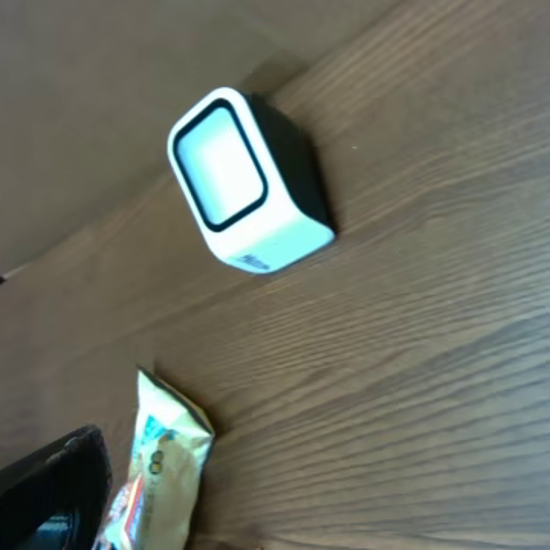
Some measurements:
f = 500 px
Operator: How far in the gripper's pointing direction does the packet lie beyond the fingertips, in centimetres?
Robot: 22.2
Operator: For alignment with the packet, how should the TCP move sideways and vertically in the tool frame, in centimetres?
Robot: left: 17.1 and down: 29.8
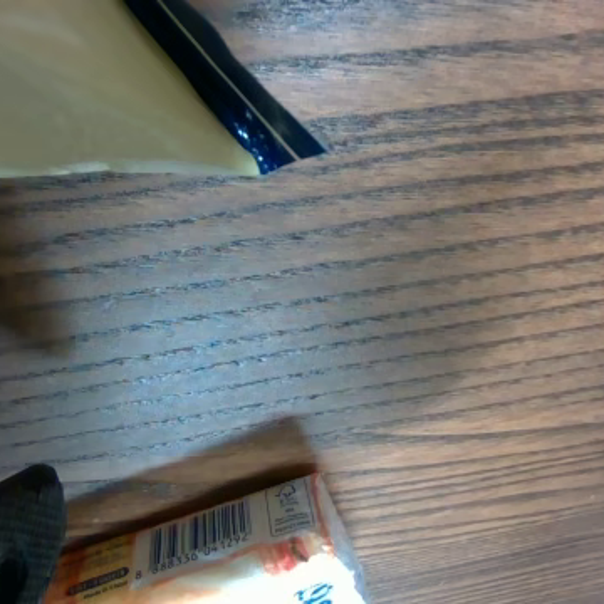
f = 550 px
Operator: How far in the gripper's pointing direction does the packet located at (260, 551) lie beyond the fingertips, in centimetres?
Robot: 1.6
Operator: For alignment with the packet located at (260, 551), how should the TCP move sideways and vertically in the tool frame, in centimetres?
Robot: left: 1.7 and down: 3.4
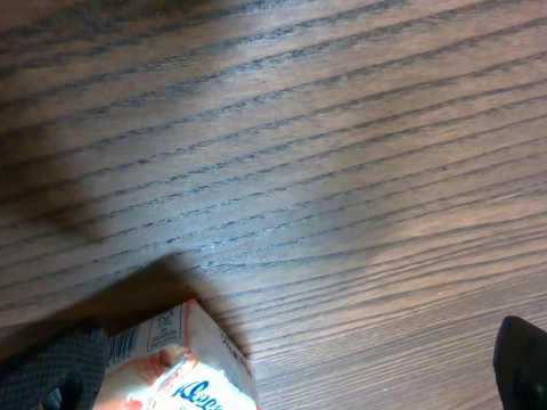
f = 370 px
Operator: How far in the gripper's pointing direction does the packet lie beyond the fingertips, in centimetres?
Robot: 0.5
Operator: For alignment with the packet, how should the TCP move sideways and vertically in the tool frame, in centimetres?
Robot: left: 3.4 and down: 1.9
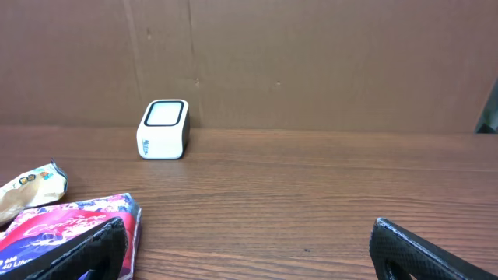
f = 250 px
Operator: How far in the gripper's pointing direction does the packet located at (36, 189) lie beyond the fingertips, in centimetres?
Robot: 22.8
